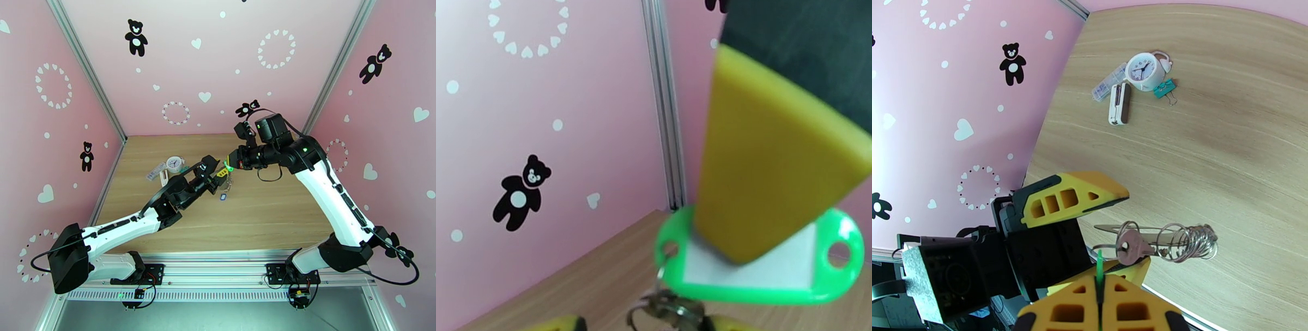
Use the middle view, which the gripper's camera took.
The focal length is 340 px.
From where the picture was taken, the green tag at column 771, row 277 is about 6.7 centimetres away.
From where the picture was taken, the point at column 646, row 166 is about 83.8 centimetres away.
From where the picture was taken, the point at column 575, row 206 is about 69.6 centimetres away.
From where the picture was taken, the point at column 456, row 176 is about 50.0 centimetres away.
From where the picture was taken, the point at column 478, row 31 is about 49.3 centimetres away.
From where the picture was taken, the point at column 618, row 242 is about 74.5 centimetres away.
